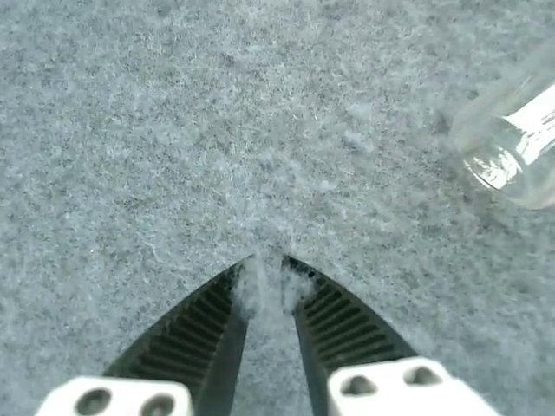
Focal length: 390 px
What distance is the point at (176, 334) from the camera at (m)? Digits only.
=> 0.095
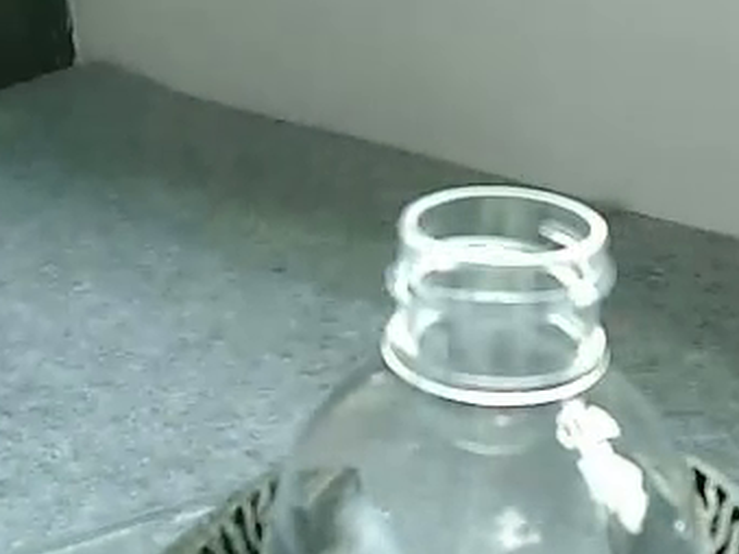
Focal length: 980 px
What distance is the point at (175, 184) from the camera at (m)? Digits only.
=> 0.587
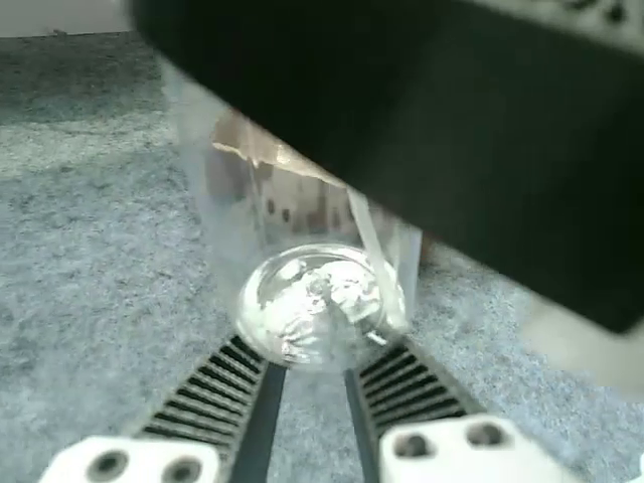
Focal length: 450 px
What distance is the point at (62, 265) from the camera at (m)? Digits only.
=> 0.255
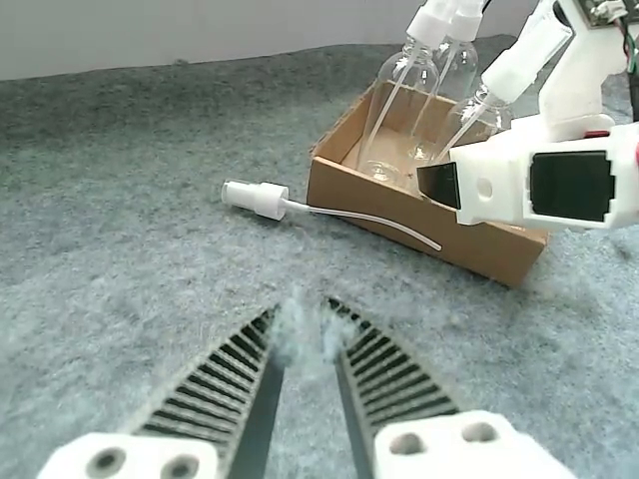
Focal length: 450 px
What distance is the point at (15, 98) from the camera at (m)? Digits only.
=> 0.371
